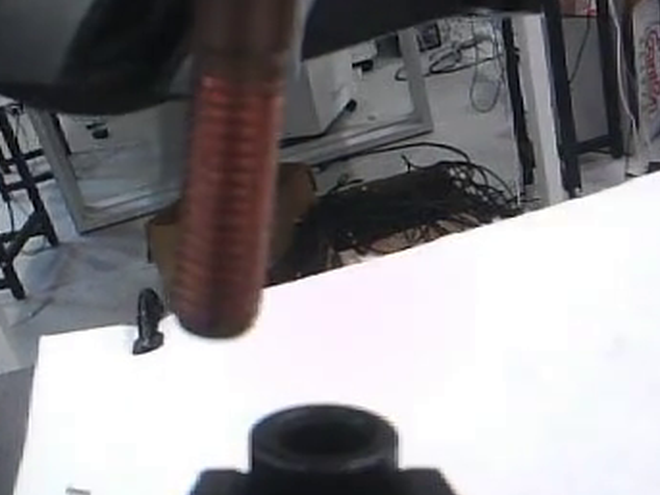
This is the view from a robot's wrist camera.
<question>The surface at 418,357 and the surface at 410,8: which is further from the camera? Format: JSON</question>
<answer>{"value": "surface at 418,357"}</answer>
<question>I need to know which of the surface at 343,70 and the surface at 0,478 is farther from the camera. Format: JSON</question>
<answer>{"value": "surface at 343,70"}</answer>
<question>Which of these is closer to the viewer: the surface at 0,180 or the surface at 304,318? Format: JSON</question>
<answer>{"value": "surface at 304,318"}</answer>
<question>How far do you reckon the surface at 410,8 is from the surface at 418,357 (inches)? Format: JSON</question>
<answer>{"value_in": 16.3}</answer>
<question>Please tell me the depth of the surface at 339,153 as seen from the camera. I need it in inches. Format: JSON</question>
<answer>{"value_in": 107.7}</answer>
